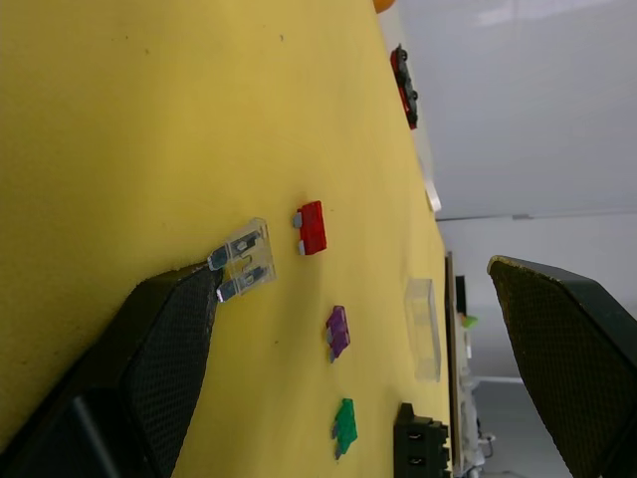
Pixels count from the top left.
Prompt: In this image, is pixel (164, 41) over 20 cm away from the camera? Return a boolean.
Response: False

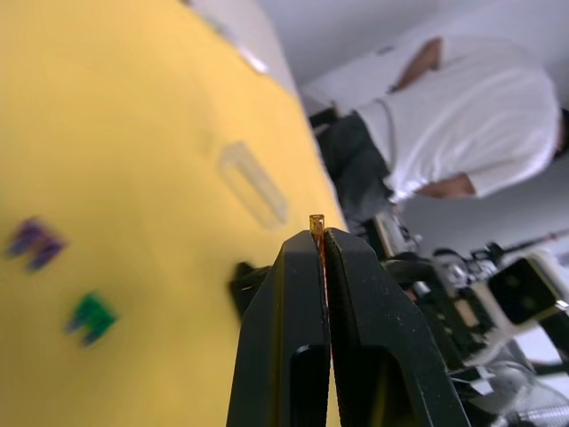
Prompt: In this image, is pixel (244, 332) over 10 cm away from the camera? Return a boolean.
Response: False

